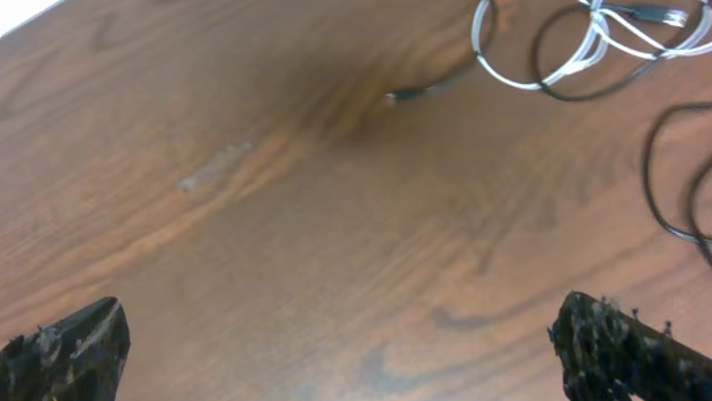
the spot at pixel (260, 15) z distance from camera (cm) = 46.0
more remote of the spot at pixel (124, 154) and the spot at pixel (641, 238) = spot at pixel (124, 154)
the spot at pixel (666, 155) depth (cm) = 38.4
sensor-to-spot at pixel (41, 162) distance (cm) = 43.7
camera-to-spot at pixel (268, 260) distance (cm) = 38.9
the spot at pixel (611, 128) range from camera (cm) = 39.5
